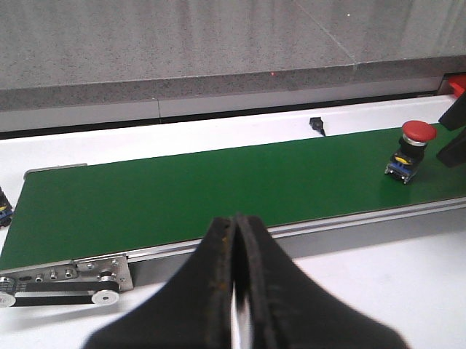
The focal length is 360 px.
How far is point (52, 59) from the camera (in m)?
0.656
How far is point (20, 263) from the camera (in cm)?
36.8
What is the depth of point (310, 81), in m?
0.669
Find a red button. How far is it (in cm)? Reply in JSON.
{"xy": [418, 131], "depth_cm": 42.4}
